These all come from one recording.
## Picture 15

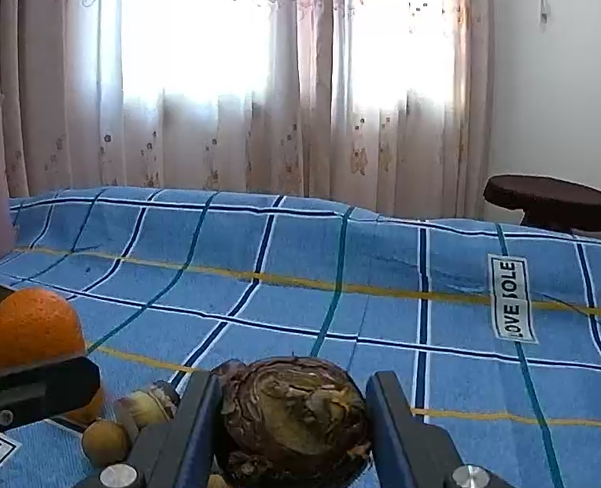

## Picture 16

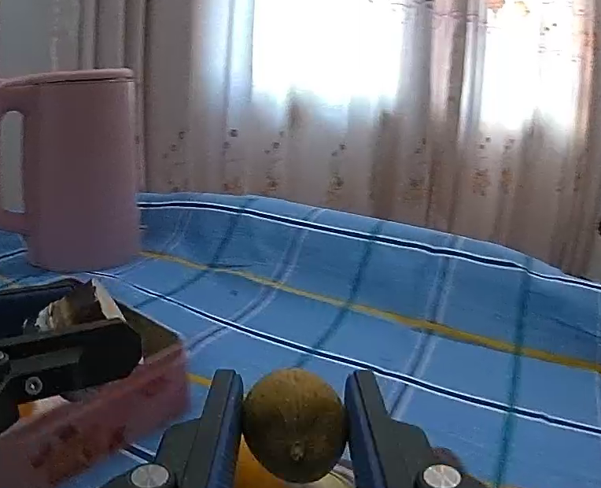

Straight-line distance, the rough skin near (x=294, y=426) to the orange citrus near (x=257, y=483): 0.13 m.
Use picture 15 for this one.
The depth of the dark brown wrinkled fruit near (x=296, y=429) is 0.10 m.
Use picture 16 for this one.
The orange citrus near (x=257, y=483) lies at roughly 0.21 m from the camera.
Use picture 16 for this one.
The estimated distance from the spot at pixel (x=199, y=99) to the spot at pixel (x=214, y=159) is 0.16 m.
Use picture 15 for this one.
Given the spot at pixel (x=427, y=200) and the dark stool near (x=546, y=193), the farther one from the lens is the spot at pixel (x=427, y=200).
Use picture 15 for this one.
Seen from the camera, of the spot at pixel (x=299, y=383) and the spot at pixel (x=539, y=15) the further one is the spot at pixel (x=539, y=15).
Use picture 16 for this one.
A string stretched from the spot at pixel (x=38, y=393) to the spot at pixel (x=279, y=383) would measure 0.06 m.
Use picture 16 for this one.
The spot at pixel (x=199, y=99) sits 1.11 m from the camera.
